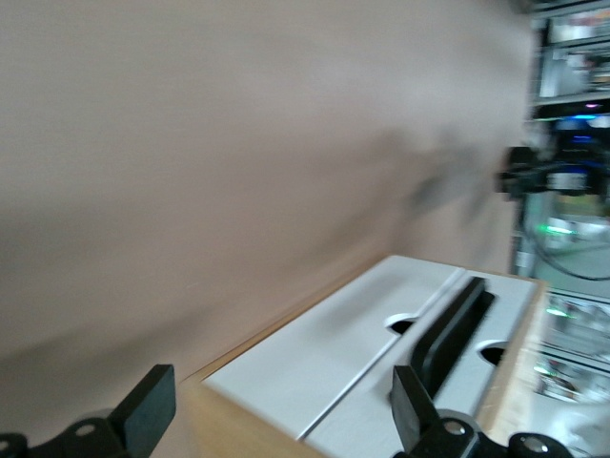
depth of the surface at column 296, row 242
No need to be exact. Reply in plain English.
In this image, the depth of the surface at column 296, row 242 is roughly 15 in.
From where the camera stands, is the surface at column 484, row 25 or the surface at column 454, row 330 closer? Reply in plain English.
Measured from the camera, the closer of the surface at column 484, row 25 and the surface at column 454, row 330 is the surface at column 454, row 330.
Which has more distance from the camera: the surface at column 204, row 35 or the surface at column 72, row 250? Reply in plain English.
Of the surface at column 72, row 250 and the surface at column 204, row 35, the one farther from the camera is the surface at column 204, row 35.
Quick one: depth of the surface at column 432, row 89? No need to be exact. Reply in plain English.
Relative to the camera, the surface at column 432, row 89 sits at a depth of 23 in.
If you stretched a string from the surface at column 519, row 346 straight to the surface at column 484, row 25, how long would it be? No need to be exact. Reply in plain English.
The distance from the surface at column 519, row 346 to the surface at column 484, row 25 is 28 in.
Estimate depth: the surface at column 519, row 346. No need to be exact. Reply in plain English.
The range from the camera to the surface at column 519, row 346 is 12 in.
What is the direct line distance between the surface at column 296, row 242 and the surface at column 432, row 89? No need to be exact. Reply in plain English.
Straight-line distance, the surface at column 296, row 242 to the surface at column 432, row 89: 15 in.
